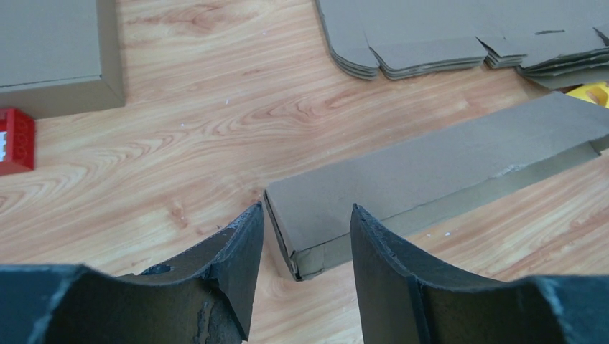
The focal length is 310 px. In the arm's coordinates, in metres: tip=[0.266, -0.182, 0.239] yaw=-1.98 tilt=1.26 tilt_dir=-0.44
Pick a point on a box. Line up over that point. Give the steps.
Box: pixel (59, 51)
Where the gripper would land: (301, 222)
Error right in the picture: about -0.255 m
Error up in the picture: about 0.204 m
Picture right, in the arm's axes = (cos(yaw), sin(yaw)) = (cos(-1.98), sin(-1.98)) = (-0.398, -0.917)
Picture up, in the arm's axes = (-sin(yaw), cos(yaw)) = (0.917, -0.398)
Move = error right * picture right + error up * picture up = -0.255 * (-0.398, -0.917) + 0.204 * (0.917, -0.398) = (0.289, 0.153) m
Target = tip + move = (0.266, -0.182) + (0.289, 0.153) = (0.555, -0.029) m
Distance to move = sqrt(0.289^2 + 0.153^2) = 0.327 m
Lined up already (within 0.02 m)? 0.327 >= 0.02, so no
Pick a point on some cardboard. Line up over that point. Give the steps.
Cardboard: pixel (438, 175)
Where the gripper would land: (301, 222)
Error right in the picture: about 0.088 m
Error up in the picture: about 0.035 m
Picture right, in the arm's axes = (cos(yaw), sin(yaw)) = (cos(-1.98), sin(-1.98)) = (-0.398, -0.917)
Picture up, in the arm's axes = (-sin(yaw), cos(yaw)) = (0.917, -0.398)
Move = error right * picture right + error up * picture up = 0.088 * (-0.398, -0.917) + 0.035 * (0.917, -0.398) = (-0.003, -0.095) m
Target = tip + move = (0.266, -0.182) + (-0.003, -0.095) = (0.263, -0.277) m
Distance to move = sqrt((-0.003)^2 + (-0.095)^2) = 0.095 m
Lined up already (within 0.02 m)? 0.095 >= 0.02, so no
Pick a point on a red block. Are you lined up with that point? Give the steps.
Red block: pixel (18, 125)
Where the gripper would land: (301, 222)
Error right in the picture: about -0.301 m
Error up in the picture: about 0.133 m
Picture right, in the arm's axes = (cos(yaw), sin(yaw)) = (cos(-1.98), sin(-1.98)) = (-0.398, -0.917)
Picture up, in the arm's axes = (-sin(yaw), cos(yaw)) = (0.917, -0.398)
Move = error right * picture right + error up * picture up = -0.301 * (-0.398, -0.917) + 0.133 * (0.917, -0.398) = (0.242, 0.223) m
Target = tip + move = (0.266, -0.182) + (0.242, 0.223) = (0.508, 0.041) m
Distance to move = sqrt(0.242^2 + 0.223^2) = 0.329 m
Lined up (within 0.02 m)? 0.329 >= 0.02, so no
